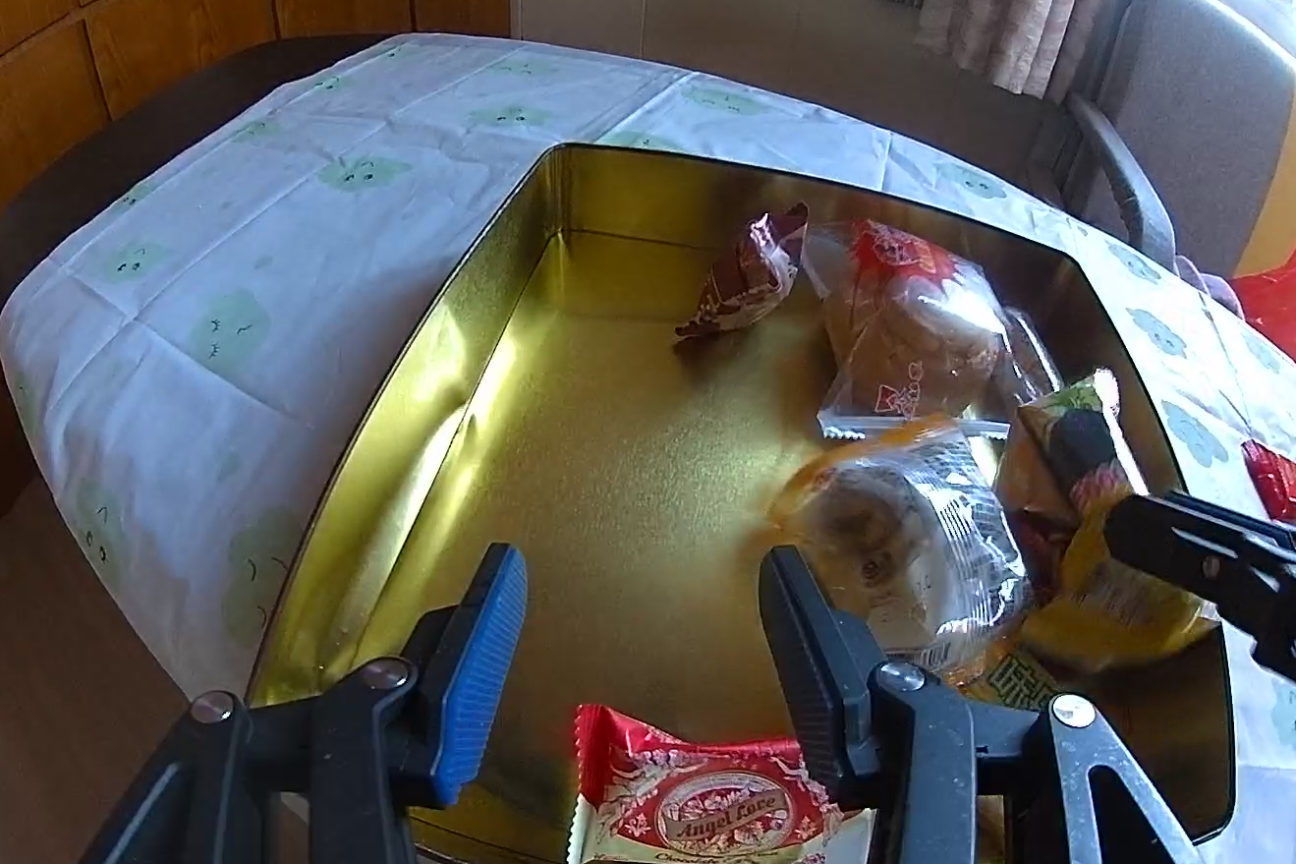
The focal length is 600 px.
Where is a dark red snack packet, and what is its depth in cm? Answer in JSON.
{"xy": [751, 278], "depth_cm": 22.9}
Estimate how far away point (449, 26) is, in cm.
129.4
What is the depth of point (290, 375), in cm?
23.5
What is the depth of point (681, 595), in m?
0.19
